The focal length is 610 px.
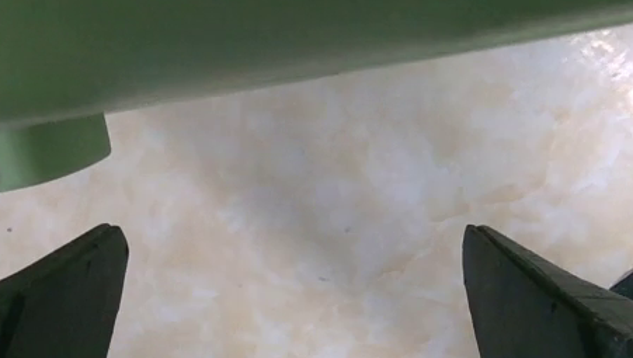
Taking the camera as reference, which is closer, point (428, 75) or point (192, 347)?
point (428, 75)

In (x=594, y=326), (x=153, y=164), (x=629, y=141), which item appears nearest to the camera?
(x=594, y=326)

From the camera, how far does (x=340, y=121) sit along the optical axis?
0.268 m

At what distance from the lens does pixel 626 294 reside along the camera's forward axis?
0.258 m

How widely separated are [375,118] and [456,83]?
3.7cm

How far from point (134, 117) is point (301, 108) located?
8.7 cm

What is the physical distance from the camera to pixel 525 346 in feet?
0.371

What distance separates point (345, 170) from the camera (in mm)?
274

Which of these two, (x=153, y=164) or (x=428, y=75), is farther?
(x=153, y=164)

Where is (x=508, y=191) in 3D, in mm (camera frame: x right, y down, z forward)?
(80, 5, 257)

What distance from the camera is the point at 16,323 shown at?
91mm

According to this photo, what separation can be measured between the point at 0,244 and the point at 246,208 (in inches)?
6.34

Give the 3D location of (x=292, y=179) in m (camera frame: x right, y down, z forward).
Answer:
(-0.012, 0.000, 0.282)

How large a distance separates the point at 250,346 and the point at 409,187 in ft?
0.406

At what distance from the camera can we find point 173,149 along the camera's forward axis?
0.968ft

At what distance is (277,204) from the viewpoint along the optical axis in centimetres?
28.9

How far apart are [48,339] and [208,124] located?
19.0cm

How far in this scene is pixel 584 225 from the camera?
25.3 centimetres

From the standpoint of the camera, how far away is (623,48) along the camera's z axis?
229mm

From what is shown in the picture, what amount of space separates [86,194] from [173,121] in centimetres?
7.0

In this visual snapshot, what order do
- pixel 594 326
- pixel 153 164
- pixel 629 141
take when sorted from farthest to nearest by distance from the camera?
pixel 153 164, pixel 629 141, pixel 594 326

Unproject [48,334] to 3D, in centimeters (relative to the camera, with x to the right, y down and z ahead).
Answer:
(-4.6, 2.7, 10.3)
